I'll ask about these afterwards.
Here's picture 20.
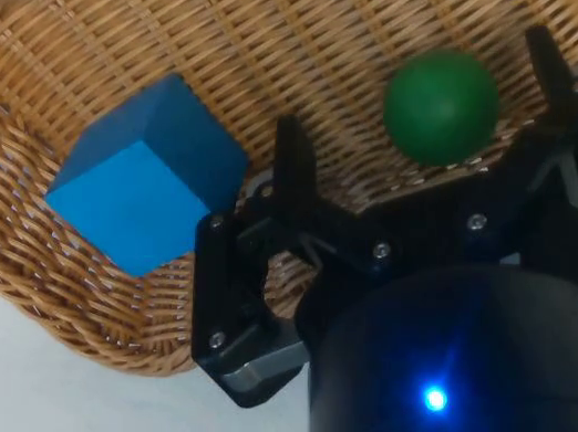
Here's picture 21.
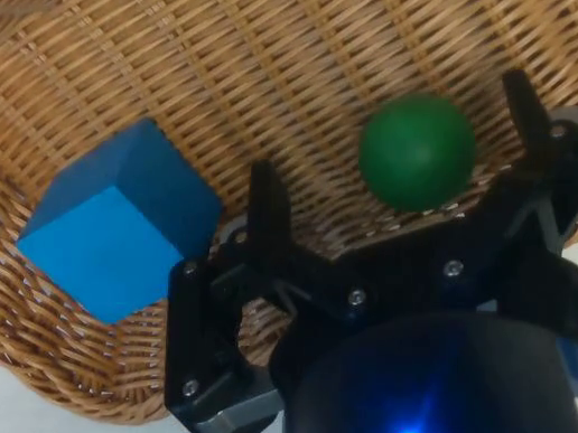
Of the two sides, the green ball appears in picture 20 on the right.
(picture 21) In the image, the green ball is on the right.
